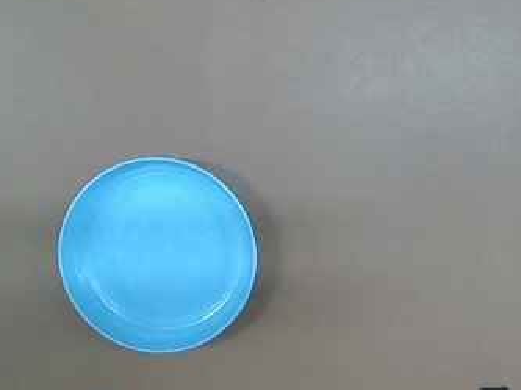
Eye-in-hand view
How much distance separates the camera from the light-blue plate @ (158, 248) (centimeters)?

61.2

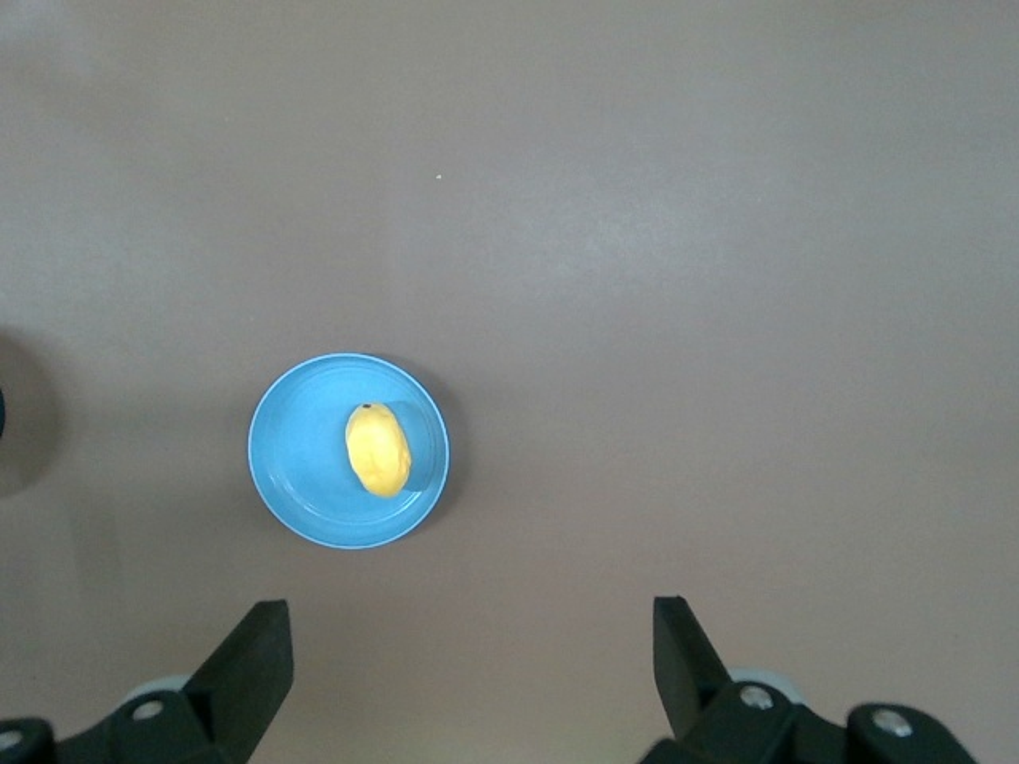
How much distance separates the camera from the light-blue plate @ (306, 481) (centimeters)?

62.1

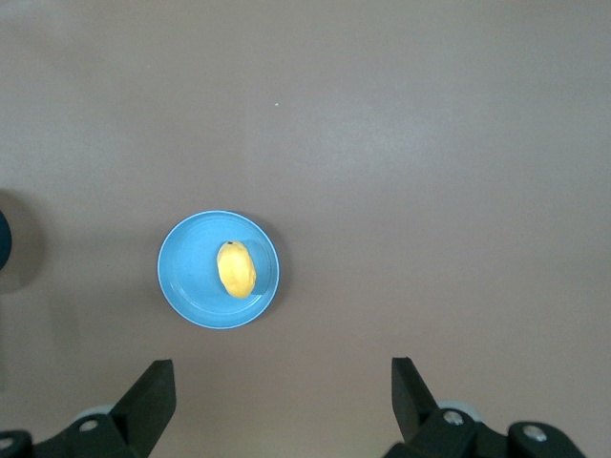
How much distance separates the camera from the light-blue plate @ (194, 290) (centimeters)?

61.6

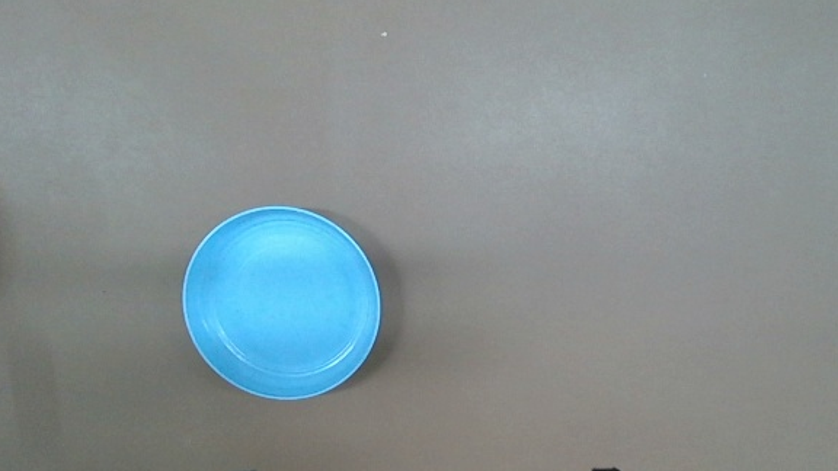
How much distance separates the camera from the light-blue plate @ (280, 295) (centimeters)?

57.1

